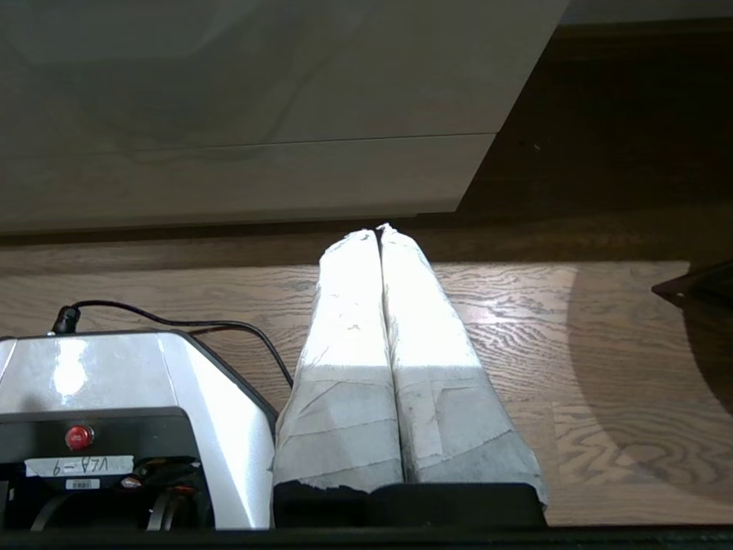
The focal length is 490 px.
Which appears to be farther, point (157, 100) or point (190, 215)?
point (190, 215)

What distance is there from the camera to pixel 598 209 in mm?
907

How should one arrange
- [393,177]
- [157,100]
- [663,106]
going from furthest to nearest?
[663,106], [393,177], [157,100]

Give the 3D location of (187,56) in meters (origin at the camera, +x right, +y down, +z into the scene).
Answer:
(-0.159, -0.194, 0.430)

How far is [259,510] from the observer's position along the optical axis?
55.3 centimetres

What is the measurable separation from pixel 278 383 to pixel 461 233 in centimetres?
41.5

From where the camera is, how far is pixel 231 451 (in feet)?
1.87

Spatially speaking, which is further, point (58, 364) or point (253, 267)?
point (253, 267)

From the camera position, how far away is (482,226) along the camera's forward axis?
2.954ft

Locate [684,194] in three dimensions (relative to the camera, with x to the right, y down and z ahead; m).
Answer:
(0.566, -0.144, 0.915)

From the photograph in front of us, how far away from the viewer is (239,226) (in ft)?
2.95

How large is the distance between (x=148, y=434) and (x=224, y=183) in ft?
1.12

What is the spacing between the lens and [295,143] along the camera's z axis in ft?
1.93

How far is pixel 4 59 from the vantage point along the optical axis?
416 mm

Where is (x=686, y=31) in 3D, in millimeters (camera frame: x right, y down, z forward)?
(602, -459, 969)

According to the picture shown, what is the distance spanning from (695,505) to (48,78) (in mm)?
1053

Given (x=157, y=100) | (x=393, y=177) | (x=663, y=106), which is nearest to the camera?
(x=157, y=100)

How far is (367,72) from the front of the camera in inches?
18.55

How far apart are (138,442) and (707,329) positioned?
907 millimetres

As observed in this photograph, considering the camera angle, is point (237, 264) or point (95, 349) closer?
point (95, 349)

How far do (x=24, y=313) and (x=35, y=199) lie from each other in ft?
0.90

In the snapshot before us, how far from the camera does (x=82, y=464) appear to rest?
566 mm
